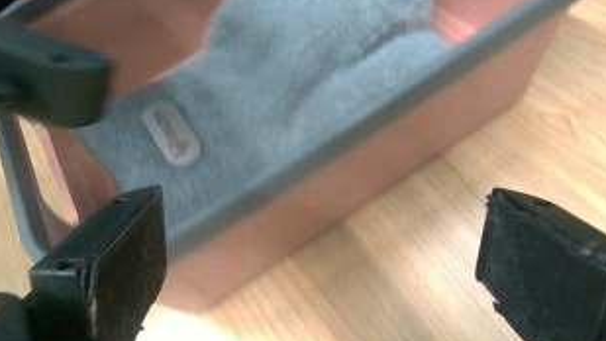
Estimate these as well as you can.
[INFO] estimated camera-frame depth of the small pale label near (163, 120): 20 cm
